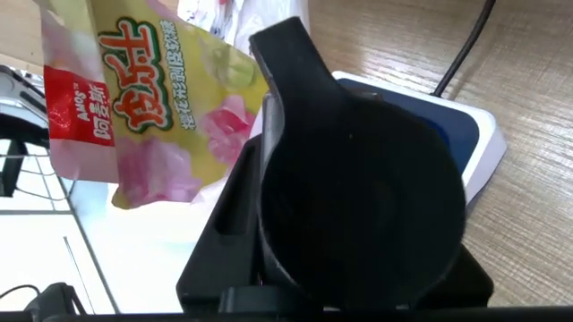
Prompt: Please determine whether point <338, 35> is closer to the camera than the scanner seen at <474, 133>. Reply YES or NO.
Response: NO

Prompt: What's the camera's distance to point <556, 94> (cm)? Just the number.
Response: 17

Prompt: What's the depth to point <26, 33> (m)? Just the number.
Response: 0.51

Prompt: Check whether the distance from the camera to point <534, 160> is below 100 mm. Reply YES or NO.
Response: NO

